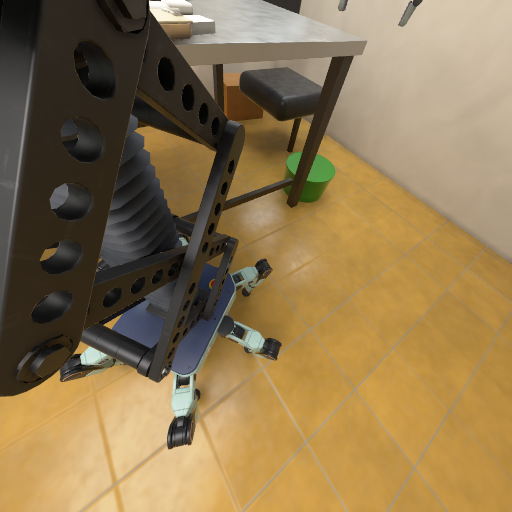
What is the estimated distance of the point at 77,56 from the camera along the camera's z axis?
0.134 meters

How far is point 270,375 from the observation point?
2.795 feet

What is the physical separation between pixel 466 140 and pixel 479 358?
4.477 feet

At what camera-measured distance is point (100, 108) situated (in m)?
0.114

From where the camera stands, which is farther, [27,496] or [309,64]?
[309,64]

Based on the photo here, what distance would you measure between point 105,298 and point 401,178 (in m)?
2.197

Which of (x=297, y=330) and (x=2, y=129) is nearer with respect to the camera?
(x=2, y=129)

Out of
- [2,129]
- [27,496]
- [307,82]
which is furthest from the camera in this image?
[307,82]

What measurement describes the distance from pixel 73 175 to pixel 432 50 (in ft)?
6.973

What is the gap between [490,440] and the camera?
0.813 meters

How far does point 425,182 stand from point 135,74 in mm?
2110

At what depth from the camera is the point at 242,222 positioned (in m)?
1.306

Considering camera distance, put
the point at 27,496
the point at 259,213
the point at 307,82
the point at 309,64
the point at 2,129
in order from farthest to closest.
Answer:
the point at 309,64 > the point at 307,82 > the point at 259,213 > the point at 27,496 > the point at 2,129

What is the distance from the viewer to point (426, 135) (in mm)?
1446

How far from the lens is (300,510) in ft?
2.143

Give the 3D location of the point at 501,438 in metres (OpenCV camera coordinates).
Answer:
(1.045, 0.777, 0.820)

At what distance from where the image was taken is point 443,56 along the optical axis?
1.225 m

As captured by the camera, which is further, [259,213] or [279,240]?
[259,213]

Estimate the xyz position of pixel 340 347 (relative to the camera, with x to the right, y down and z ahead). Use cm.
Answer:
(41.5, 44.9, 94.6)

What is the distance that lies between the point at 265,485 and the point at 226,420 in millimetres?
232

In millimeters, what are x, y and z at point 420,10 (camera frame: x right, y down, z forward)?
(1043, -1557, 1222)

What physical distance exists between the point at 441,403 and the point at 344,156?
1.944 metres

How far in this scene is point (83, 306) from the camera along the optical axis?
15.5cm
